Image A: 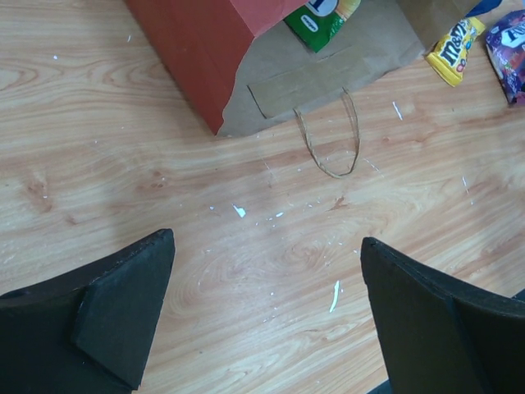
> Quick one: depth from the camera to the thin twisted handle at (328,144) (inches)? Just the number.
14.4
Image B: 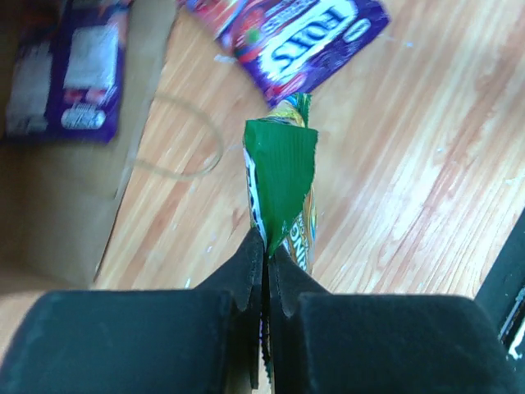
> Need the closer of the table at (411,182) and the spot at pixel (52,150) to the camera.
table at (411,182)
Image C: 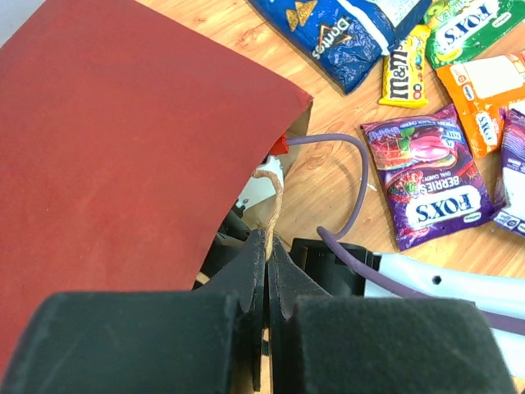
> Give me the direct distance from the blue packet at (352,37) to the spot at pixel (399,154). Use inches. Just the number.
6.4
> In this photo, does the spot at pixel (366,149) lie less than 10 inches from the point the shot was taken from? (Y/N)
N
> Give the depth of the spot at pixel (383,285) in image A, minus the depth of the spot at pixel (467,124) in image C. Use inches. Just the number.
-12.2
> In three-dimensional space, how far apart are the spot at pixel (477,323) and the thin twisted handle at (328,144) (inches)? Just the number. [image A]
12.4
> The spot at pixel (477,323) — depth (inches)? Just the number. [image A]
2.6
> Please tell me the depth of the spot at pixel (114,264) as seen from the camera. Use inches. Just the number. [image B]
12.2
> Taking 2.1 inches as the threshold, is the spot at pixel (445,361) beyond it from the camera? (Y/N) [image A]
Y
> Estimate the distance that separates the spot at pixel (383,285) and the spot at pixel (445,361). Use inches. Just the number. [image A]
1.7
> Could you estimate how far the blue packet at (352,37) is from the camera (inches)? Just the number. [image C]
16.1
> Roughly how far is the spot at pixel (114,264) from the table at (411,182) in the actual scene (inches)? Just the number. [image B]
11.3
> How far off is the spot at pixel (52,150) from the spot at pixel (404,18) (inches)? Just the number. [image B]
14.9
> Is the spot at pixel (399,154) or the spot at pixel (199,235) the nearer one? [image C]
spot at pixel (199,235)
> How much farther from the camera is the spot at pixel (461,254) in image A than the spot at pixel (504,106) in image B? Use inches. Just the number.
6.2
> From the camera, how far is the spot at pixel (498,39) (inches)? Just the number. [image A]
19.2
